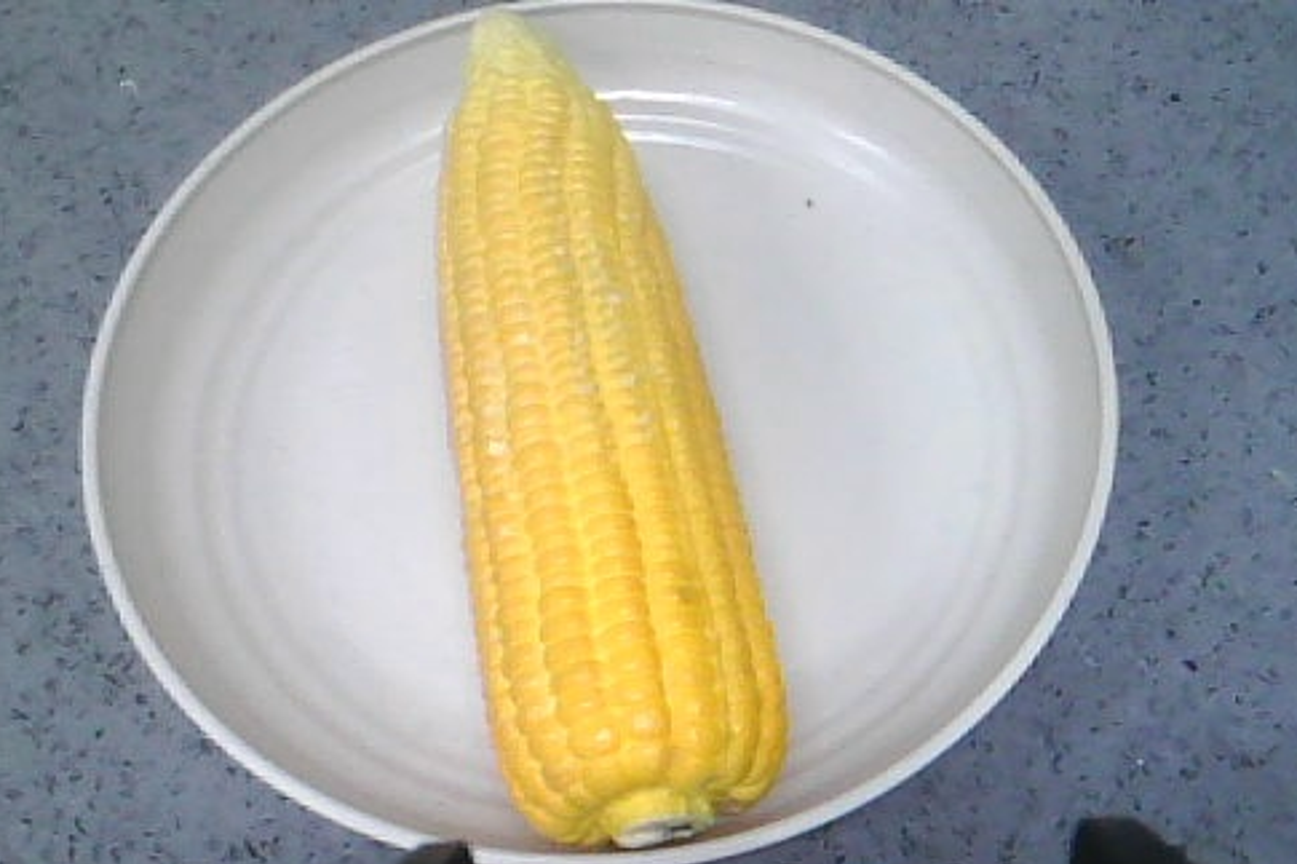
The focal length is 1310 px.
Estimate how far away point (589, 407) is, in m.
0.22
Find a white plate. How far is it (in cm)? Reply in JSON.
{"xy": [899, 319], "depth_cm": 28.4}
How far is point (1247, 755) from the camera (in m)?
0.25
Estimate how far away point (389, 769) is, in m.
0.23
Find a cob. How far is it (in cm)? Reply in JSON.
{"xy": [632, 683], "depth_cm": 20.0}
